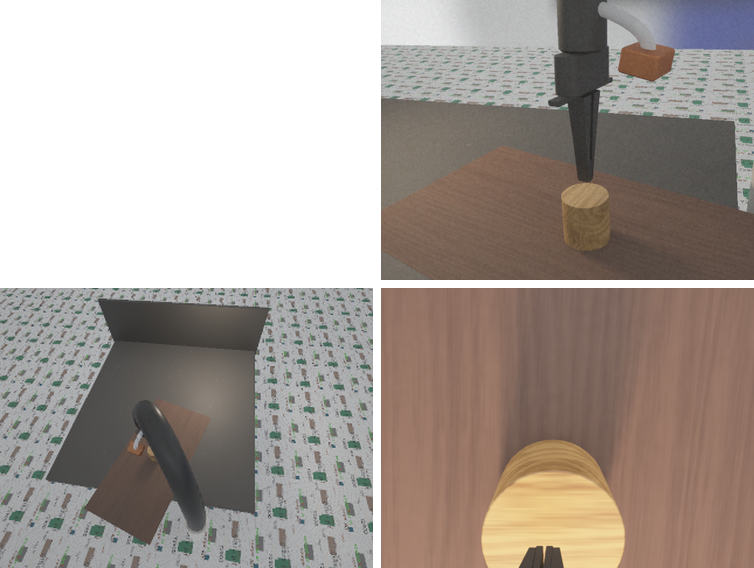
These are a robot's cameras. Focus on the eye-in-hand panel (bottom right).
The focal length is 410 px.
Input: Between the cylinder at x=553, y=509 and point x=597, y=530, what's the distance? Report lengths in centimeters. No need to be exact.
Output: 2cm
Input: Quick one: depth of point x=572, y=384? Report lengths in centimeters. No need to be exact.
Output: 21cm
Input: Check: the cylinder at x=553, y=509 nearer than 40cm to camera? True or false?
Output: true
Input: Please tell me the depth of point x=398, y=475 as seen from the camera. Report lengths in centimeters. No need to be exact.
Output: 22cm
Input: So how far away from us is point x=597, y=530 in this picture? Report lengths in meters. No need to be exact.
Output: 0.16m
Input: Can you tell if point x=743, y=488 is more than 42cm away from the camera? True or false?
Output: false
